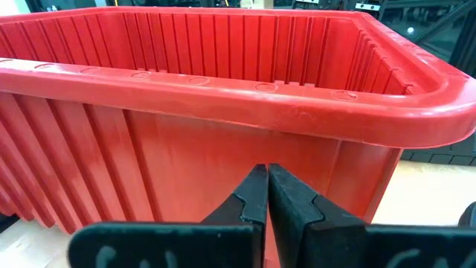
How far left or right of the fingertips is the bin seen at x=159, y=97? Round it. Answer in a sentence.
=> To line the gripper up with the bin, it needs to move 5 cm to the left.
Along the approach axis only, how far from the fingertips to the bin? Round it. Answer in a sentence.
=> Ignoring sideways offset, the bin is ahead of the fingertips along the approach axis by 2 cm.
In the robot's wrist image, does the tool tip move up or down to aim at the bin? Answer in a sentence.
=> In the camera picture, the vertical way to aim at the bin is up.
